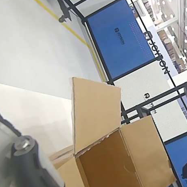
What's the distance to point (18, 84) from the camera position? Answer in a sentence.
From the viewpoint of this photo, point (18, 84) is 1.57 m away.

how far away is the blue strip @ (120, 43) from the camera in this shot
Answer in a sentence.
Relative to the camera, the blue strip @ (120, 43) sits at a depth of 3.59 m.

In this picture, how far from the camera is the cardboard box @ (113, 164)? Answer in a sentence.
Measured from the camera, the cardboard box @ (113, 164) is 0.59 m away.

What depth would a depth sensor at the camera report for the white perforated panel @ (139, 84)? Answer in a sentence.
The distance between the lens and the white perforated panel @ (139, 84) is 3.34 m.

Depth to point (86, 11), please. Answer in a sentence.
The camera is separated from point (86, 11) by 3.83 m.

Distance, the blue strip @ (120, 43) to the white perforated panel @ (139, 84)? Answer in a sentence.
The vector from the blue strip @ (120, 43) to the white perforated panel @ (139, 84) has a length of 0.86 m.

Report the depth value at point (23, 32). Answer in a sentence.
From the viewpoint of this photo, point (23, 32) is 1.93 m away.

